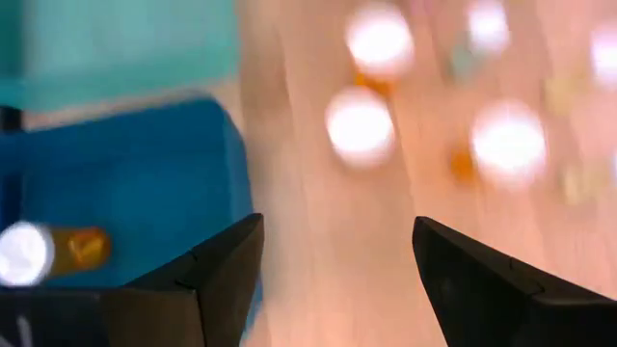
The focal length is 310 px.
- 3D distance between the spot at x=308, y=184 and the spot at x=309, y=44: 14 centimeters.
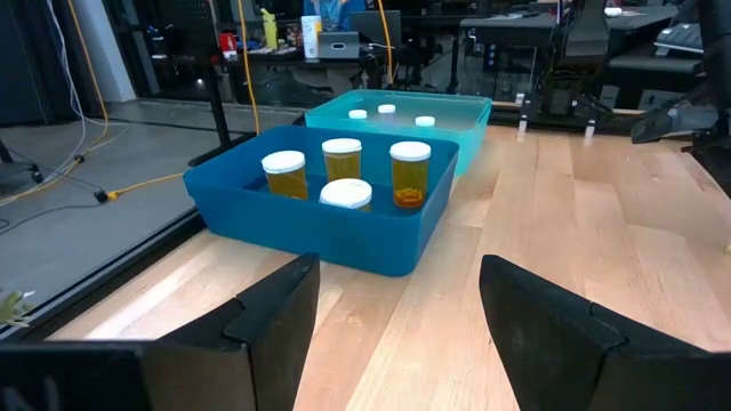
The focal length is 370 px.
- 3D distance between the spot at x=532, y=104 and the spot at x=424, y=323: 55 centimeters.
